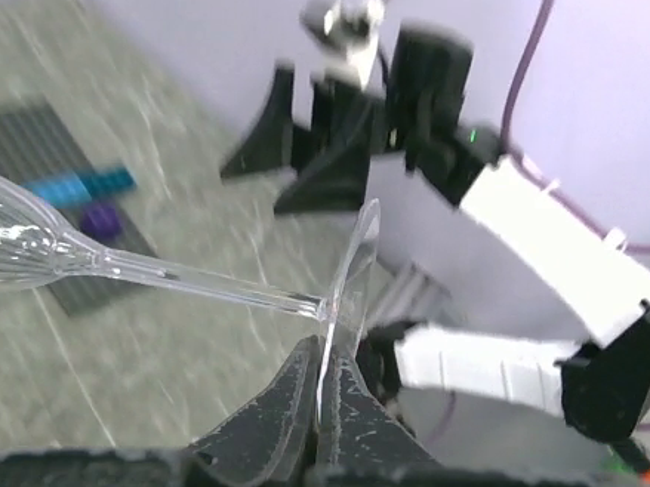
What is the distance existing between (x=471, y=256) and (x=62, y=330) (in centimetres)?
58.6

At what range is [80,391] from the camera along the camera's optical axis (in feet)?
1.99

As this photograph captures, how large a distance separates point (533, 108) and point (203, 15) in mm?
509

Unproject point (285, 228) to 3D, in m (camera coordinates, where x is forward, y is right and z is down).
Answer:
(0.882, -0.059, -0.021)

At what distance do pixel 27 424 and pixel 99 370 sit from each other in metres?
0.09

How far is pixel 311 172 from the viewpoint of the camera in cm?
47.5

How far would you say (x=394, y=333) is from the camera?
2.133ft

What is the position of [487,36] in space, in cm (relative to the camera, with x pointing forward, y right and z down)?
(72.6, 20.2, -25.6)

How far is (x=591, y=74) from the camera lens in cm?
68.8

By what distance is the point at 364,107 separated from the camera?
480mm

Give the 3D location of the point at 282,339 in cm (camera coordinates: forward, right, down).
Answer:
(76.2, -5.6, 12.7)

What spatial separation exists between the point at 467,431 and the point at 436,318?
0.612ft

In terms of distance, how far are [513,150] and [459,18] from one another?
0.28 metres

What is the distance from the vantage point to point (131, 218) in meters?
0.76

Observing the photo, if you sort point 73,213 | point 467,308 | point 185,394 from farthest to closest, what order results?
point 467,308 > point 73,213 > point 185,394

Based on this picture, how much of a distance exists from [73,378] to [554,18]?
67.2cm

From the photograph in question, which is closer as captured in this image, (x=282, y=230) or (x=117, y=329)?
(x=117, y=329)

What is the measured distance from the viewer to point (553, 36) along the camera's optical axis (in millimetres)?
690

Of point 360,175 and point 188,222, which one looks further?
point 188,222

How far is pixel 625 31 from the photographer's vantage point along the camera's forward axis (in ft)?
2.14

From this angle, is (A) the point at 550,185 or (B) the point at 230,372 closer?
(A) the point at 550,185

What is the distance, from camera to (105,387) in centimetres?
62.0

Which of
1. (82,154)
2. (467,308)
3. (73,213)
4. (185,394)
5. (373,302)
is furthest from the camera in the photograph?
(467,308)
